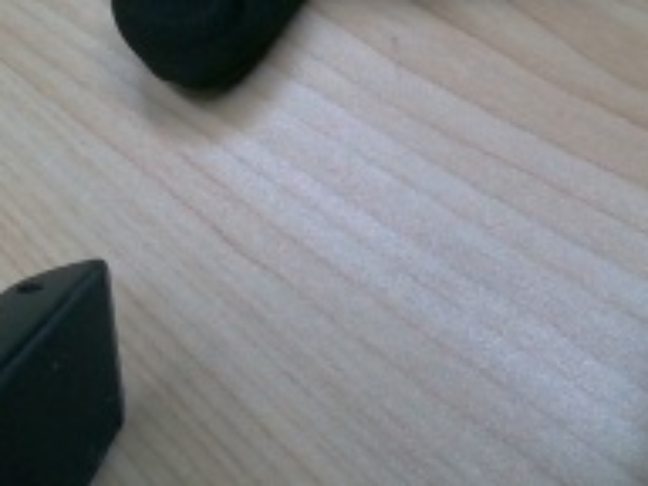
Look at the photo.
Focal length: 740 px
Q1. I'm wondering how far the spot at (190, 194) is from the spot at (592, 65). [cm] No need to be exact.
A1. I get 7 centimetres.

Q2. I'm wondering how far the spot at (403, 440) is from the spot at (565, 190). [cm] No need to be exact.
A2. I get 5 centimetres.

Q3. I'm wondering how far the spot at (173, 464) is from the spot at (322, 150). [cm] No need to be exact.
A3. I get 5 centimetres.

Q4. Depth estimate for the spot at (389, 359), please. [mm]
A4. It's about 105 millimetres away.

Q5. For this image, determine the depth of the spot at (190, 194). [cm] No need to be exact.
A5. I'd say 12 centimetres.

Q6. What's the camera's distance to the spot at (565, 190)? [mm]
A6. The depth is 117 millimetres.

